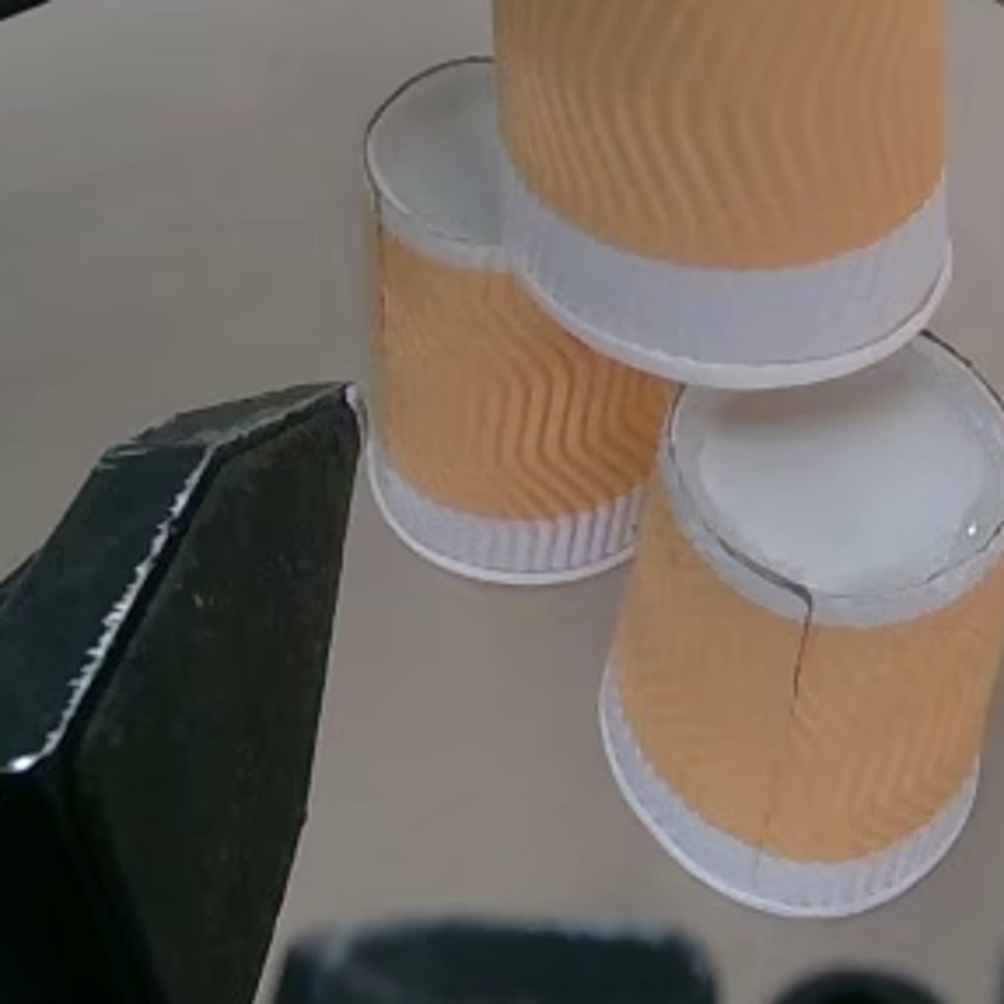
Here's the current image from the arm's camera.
the cup @ <795, 690> width across ... 58 millimetres.
